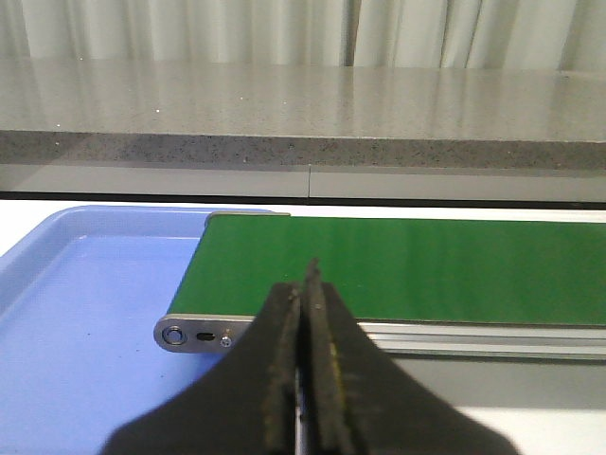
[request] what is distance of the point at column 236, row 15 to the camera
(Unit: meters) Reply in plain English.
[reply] Along the camera's viewing axis, the point at column 236, row 15 is 1.08 m out.
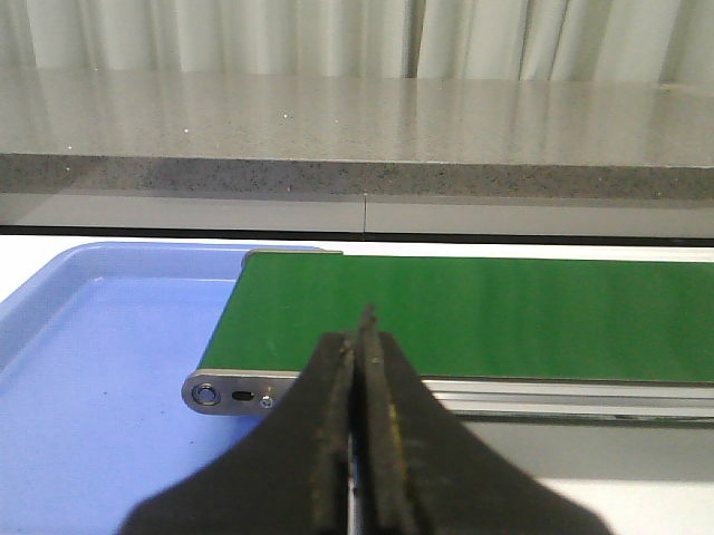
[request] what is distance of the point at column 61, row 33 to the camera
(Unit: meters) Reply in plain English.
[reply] Along the camera's viewing axis, the point at column 61, row 33 is 1.08 m out.
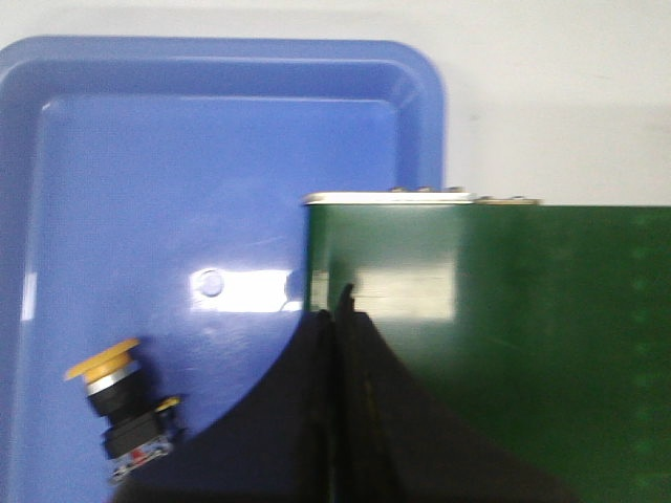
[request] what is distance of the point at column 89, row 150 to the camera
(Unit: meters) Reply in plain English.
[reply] Along the camera's viewing axis, the point at column 89, row 150 is 0.31 m out.
